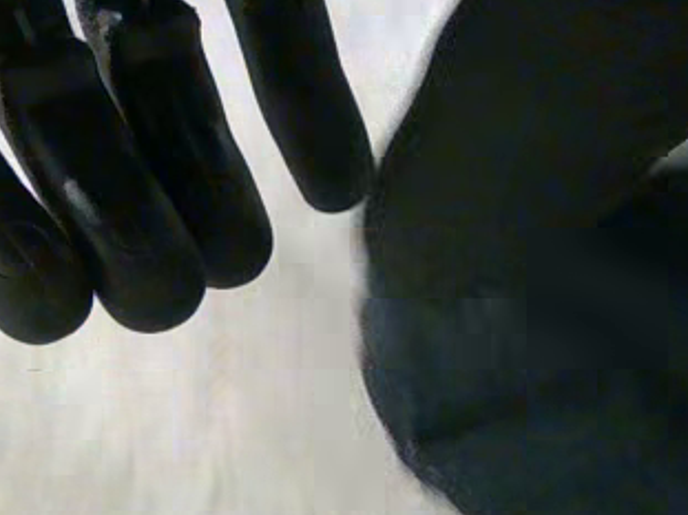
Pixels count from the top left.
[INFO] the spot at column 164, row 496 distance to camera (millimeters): 534
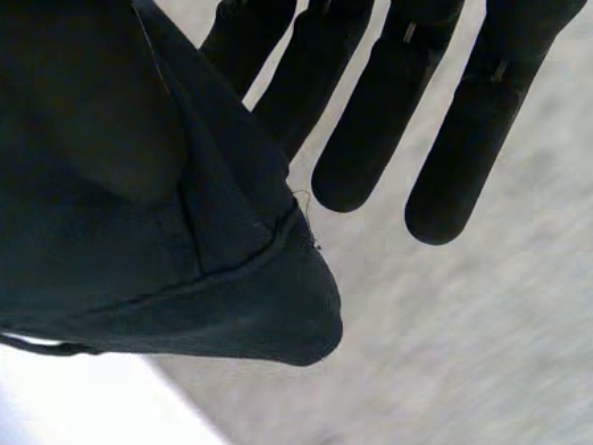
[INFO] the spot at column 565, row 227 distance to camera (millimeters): 460
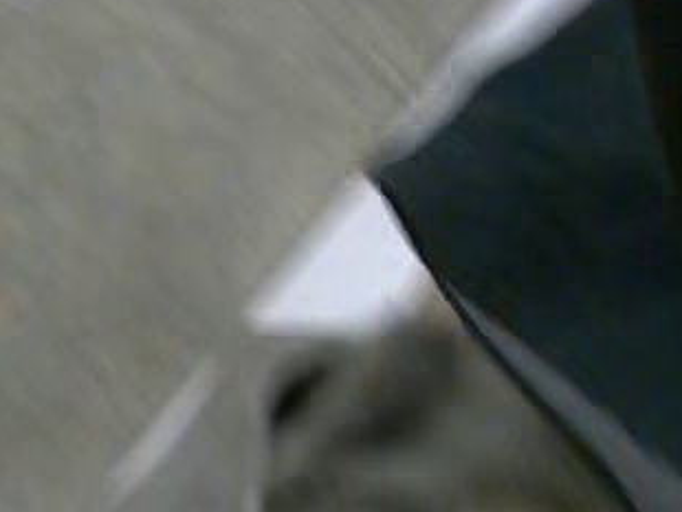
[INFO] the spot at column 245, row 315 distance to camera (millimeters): 646
